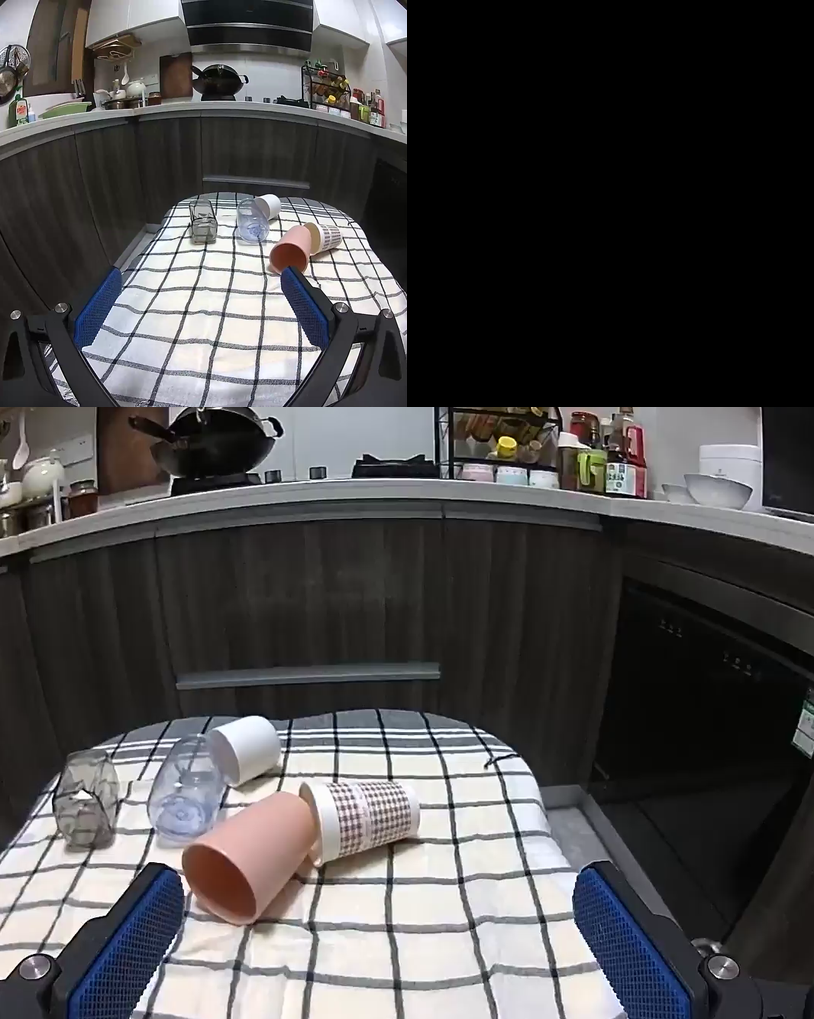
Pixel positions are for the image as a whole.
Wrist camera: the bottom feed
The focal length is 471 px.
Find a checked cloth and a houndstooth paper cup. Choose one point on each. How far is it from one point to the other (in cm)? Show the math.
Checked cloth: at (372, 1009), depth ~ 26.6 cm
Houndstooth paper cup: at (363, 817), depth ~ 37.7 cm
Difference across the image ~ 10.9 cm
Depth difference = 37.7 - 26.6 = 11.1 cm
Distance = sqrt(difference across the image**2 + depth difference**2) = sqrt(10.9**2 + 11.1**2) = 15.6 cm
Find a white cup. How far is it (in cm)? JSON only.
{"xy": [245, 747], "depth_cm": 48.0}
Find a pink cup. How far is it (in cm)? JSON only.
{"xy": [249, 864], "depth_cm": 30.9}
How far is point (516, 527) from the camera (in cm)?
87.3
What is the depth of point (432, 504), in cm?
84.8
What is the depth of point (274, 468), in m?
1.269
